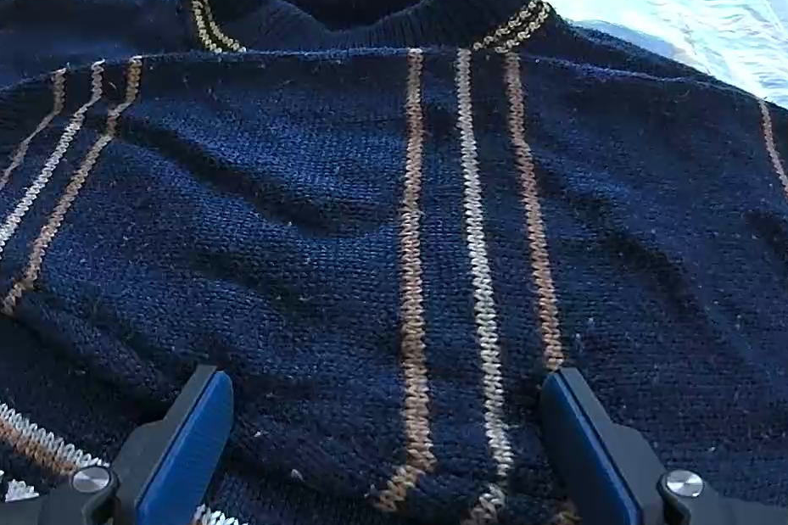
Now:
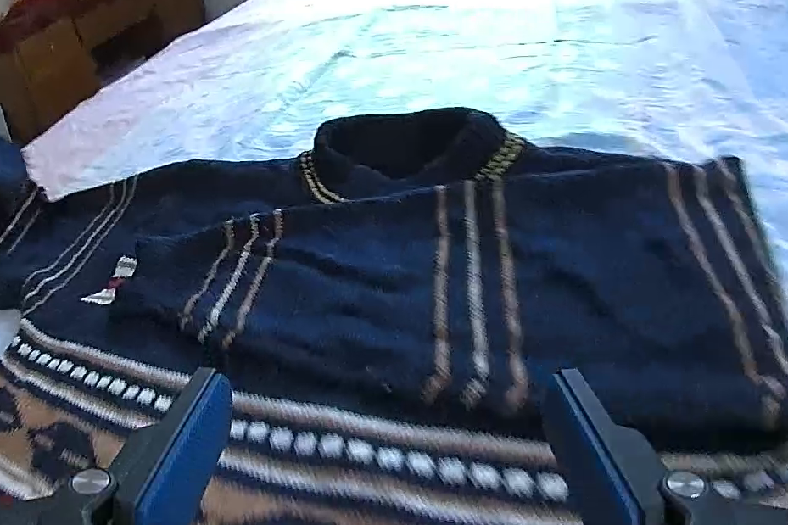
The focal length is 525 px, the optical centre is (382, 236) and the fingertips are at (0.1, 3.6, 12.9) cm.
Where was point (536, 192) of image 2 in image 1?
[575, 86]
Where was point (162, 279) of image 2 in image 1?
out of view
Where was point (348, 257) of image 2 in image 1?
[239, 150]
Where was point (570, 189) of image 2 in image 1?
[627, 94]
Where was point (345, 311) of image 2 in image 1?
[222, 267]
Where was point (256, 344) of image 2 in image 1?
[51, 318]
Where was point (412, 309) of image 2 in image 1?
[353, 279]
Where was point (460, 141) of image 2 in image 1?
out of view
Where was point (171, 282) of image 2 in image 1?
out of view
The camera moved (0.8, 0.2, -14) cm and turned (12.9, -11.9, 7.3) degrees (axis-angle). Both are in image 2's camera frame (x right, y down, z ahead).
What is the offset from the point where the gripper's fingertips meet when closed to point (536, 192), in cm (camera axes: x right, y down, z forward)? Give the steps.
Match in image 1: (575, 86)
Lens distortion: noticeable, but triangulation still works here
With the camera's turn undone = (575, 86) rotated by (-12.9, 11.9, -7.3) degrees = (683, 168)
Parallax in x = 683 - 536 = 147 px
Pixels from centre = 683 - 382 = 301 px
Depth = (focal length * move right - pixels from centre * move ahead) / parallax = (525 * 0.8 - 301 * (-14)) / 147 = (420 - (-4214)) / 147 = 4634 / 147 = 31.5 cm
Right of the camera ~ 9.5 cm
Down from the camera ~ -2.8 cm
Offset = (right, down, depth) - fingertips = (9.5, -2.8, 31.5) - (0.1, 3.6, 12.9) = (9.4, -6.4, 18.6) cm
Between the fingers? no
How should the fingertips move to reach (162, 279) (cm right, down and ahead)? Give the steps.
Match in image 1: out of view, so can't triangulate
Depth ~ 32.0 cm
Right of the camera ~ -14.4 cm
Down from the camera ~ 2.8 cm
Offset = (right, down, depth) - fingertips = (-14.4, 2.8, 32.0) - (0.1, 3.6, 12.9) = (-14.5, -0.8, 19.1) cm
Between the fingers? no
